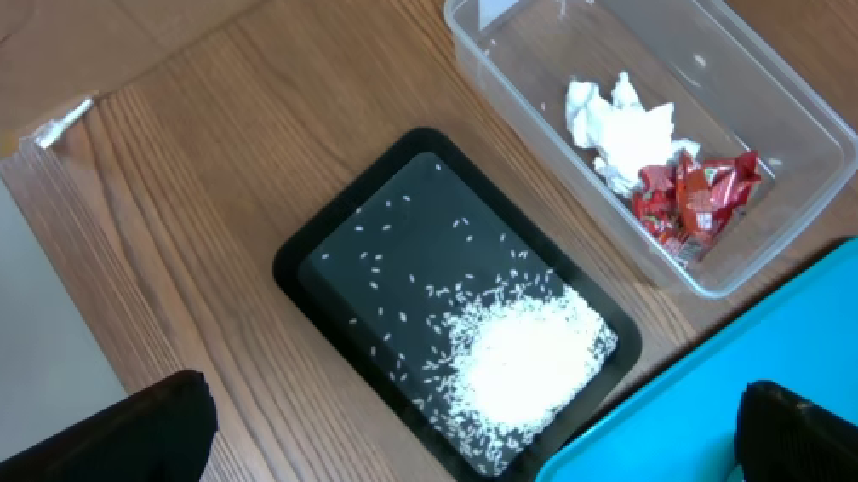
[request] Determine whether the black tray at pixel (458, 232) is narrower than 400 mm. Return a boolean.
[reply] True
